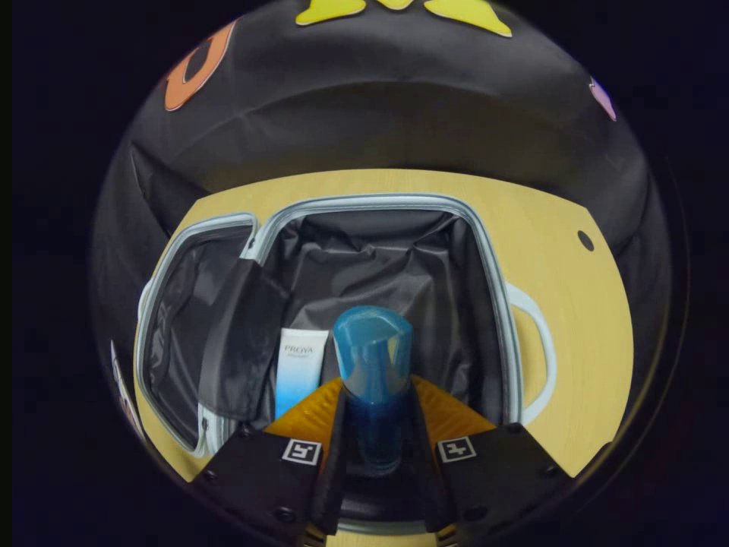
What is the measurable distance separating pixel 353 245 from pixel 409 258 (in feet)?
0.235

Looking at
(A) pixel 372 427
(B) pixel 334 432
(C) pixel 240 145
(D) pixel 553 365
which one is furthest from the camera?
(C) pixel 240 145

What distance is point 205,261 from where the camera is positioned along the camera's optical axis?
0.329 meters

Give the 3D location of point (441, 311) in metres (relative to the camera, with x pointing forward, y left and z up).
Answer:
(0.241, -0.082, -0.046)

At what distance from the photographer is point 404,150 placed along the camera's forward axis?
0.405 meters

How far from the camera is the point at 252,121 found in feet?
1.234

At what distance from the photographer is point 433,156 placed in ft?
1.319

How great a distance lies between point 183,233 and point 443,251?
0.437 metres

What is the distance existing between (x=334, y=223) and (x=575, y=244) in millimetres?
411

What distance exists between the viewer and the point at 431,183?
0.407m

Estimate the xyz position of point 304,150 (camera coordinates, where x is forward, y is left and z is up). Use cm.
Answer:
(45.1, 13.6, 30.8)

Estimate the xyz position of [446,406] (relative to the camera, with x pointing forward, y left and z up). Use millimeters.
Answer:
(88, -36, -69)

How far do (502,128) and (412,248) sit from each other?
32.4cm

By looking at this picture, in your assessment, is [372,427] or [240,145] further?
[240,145]

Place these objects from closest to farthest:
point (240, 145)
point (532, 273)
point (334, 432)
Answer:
point (334, 432) < point (532, 273) < point (240, 145)

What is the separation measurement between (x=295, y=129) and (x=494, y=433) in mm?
569

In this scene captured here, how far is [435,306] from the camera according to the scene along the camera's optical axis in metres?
0.246

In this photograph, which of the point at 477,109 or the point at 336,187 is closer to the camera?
the point at 477,109

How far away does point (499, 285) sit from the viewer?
17.1cm

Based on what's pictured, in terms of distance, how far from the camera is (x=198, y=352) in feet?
0.797

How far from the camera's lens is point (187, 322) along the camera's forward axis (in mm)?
275

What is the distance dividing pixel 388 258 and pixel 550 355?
0.246m

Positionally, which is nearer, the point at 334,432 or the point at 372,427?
the point at 334,432
